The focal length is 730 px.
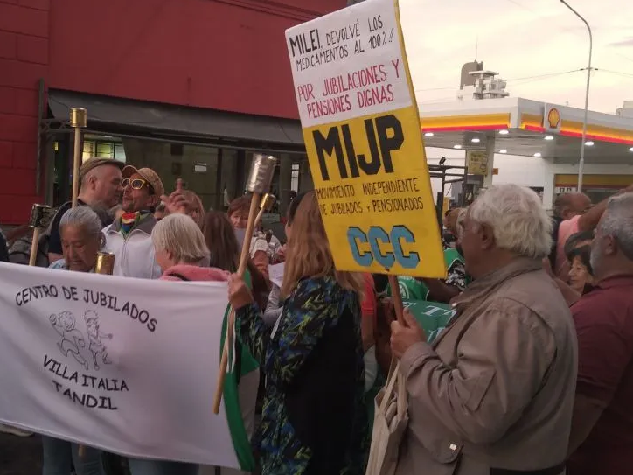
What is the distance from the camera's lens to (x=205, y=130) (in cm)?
1175

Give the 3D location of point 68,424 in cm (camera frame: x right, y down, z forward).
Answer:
(-125, 94, 364)

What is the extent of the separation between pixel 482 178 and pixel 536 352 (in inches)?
597

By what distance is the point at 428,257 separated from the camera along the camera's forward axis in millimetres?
2208

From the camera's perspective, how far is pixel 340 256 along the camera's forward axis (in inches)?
102

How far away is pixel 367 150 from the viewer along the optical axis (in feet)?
7.83

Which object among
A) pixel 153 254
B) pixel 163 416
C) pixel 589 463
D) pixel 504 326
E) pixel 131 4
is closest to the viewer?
pixel 504 326

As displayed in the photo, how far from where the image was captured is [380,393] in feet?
8.77

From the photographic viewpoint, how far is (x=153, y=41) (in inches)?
453

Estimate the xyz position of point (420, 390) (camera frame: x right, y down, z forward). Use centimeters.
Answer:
(31, 46, 219)

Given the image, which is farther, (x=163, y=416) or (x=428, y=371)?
(x=163, y=416)

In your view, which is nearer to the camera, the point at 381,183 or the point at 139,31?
the point at 381,183

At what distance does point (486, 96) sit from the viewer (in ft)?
94.6

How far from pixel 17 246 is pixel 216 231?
220 cm

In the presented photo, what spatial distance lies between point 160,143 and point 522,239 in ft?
32.7

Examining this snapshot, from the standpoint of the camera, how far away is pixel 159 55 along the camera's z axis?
11.6 m

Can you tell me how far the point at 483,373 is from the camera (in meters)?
2.08

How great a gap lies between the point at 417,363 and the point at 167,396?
159 centimetres

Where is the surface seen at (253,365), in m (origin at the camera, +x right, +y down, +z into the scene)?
(-0.31, 0.63, 3.60)

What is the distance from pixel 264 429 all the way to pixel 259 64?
35.1 ft

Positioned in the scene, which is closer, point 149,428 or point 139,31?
point 149,428

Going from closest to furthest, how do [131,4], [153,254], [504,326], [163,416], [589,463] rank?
[504,326] < [589,463] < [163,416] < [153,254] < [131,4]

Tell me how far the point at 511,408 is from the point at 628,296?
3.03ft
